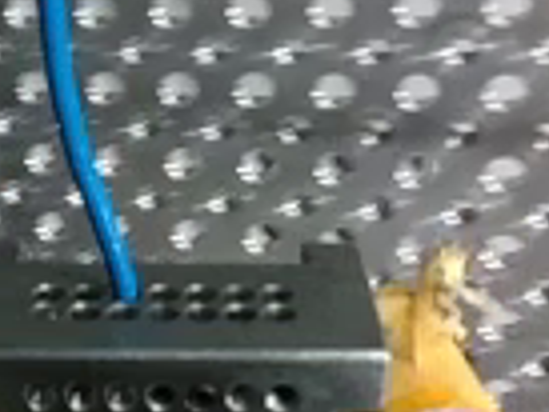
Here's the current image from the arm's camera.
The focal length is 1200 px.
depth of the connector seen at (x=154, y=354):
116 millimeters
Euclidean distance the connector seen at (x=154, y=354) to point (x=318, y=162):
191 millimeters
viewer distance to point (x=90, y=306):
123 millimeters
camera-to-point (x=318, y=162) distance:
304 millimeters
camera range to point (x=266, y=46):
296 millimeters
